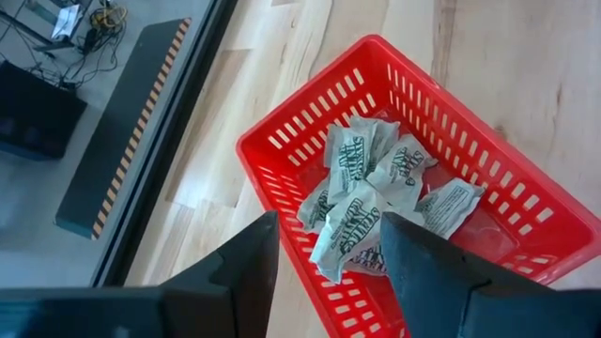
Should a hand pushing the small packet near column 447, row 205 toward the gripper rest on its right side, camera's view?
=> Yes
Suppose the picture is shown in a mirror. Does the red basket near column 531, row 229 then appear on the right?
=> No
